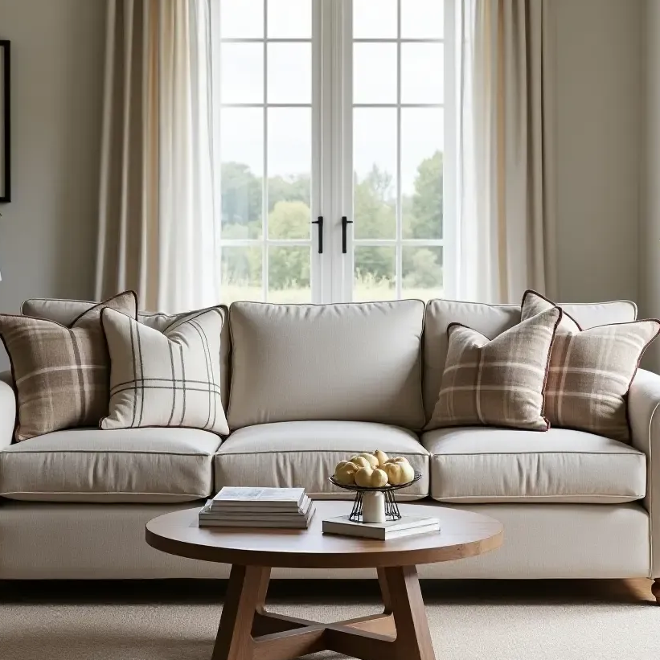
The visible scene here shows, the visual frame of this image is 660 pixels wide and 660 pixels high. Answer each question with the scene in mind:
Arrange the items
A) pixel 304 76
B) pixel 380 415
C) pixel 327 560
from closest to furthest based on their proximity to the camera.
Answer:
pixel 327 560 < pixel 380 415 < pixel 304 76

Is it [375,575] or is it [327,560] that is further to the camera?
[375,575]

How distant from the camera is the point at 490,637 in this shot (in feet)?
9.65

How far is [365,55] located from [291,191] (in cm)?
69

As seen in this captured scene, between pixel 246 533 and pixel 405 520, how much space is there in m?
0.40

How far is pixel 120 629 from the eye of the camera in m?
3.00

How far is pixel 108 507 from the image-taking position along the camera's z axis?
3.22 m

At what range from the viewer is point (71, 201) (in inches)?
174

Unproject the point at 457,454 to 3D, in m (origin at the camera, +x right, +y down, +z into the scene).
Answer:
(0.41, 0.40, 3.22)

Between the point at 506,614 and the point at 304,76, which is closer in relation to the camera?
the point at 506,614

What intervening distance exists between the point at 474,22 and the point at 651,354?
1.62 meters

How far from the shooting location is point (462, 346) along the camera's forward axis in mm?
3651

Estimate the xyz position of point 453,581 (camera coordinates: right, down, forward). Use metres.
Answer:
(0.43, 0.88, 3.54)

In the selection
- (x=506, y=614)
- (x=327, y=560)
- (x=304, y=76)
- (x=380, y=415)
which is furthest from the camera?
(x=304, y=76)

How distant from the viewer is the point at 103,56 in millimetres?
4371

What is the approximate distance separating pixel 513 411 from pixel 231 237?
65.9 inches

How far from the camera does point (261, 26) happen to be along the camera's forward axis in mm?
4472

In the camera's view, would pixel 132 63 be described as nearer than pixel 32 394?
No

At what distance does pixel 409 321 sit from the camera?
391 cm

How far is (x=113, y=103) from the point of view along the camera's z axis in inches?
171

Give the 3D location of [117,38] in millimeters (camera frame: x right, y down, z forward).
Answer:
(-914, -1257, 4323)

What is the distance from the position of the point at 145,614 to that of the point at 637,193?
109 inches

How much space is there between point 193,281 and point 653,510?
6.95 ft
